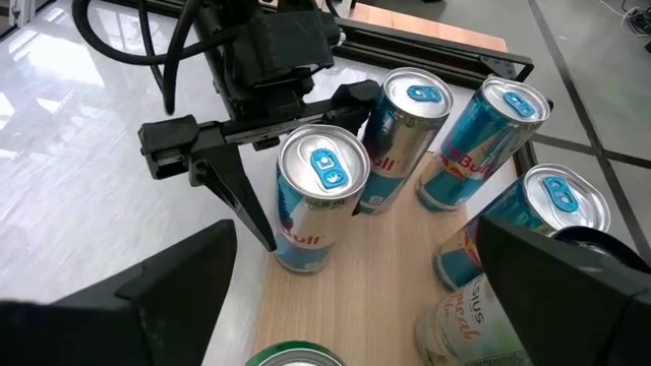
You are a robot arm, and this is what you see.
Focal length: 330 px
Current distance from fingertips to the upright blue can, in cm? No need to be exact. 8 cm.
